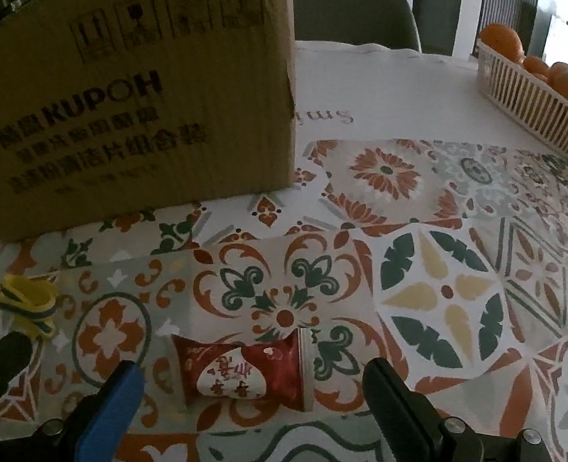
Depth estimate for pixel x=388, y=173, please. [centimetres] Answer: around 21.1 centimetres
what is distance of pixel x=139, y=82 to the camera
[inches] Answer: around 4.7 inches
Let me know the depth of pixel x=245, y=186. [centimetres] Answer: around 18.7 centimetres
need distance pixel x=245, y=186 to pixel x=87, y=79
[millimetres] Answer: around 112 millimetres
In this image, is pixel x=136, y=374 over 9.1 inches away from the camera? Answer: nope
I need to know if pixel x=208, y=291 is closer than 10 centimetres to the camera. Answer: nope
